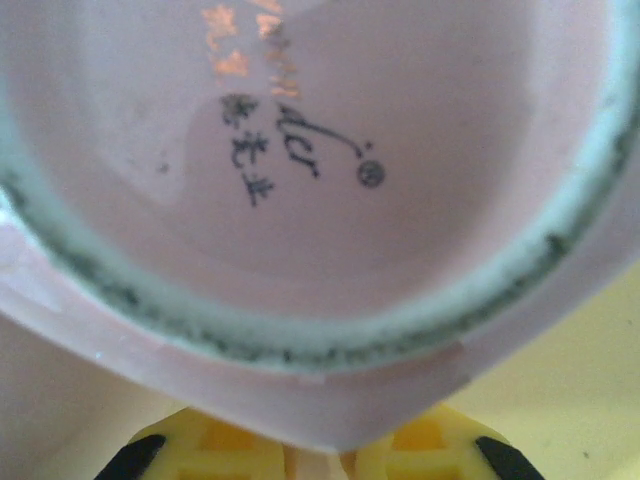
Please estimate how far the spot at (x=179, y=444) lies from the spot at (x=598, y=422). Report lengths in mm. Roughly is fine.
Answer: 157 mm.
How much is the distance from the spot at (x=555, y=463) to the spot at (x=466, y=410), in mm? Roughly is fine.
Answer: 40 mm.
Estimate how far from the lens the spot at (x=578, y=384) is. Report lengths in mm. Roughly is fine.
Answer: 145 mm.
